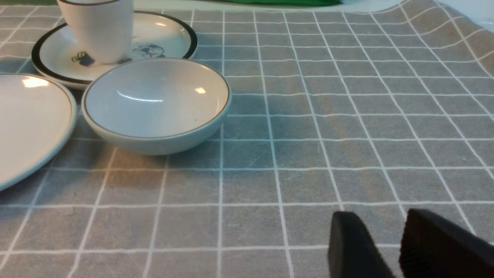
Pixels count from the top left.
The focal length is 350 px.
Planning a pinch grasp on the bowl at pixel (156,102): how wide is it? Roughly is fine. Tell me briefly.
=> It's about 12 centimetres across.
